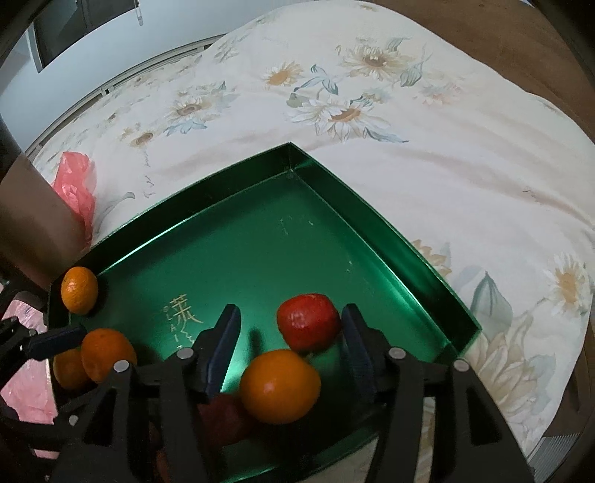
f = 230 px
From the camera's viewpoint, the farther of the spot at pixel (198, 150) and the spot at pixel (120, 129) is the spot at pixel (120, 129).
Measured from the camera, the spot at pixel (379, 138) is 23.4 cm away.
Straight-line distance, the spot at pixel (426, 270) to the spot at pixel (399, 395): 9.5 cm.
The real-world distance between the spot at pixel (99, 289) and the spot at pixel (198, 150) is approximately 19.6 cm.
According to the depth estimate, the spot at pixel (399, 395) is 4.9 cm from the camera.
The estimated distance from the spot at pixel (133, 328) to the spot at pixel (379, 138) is 31.3 cm.
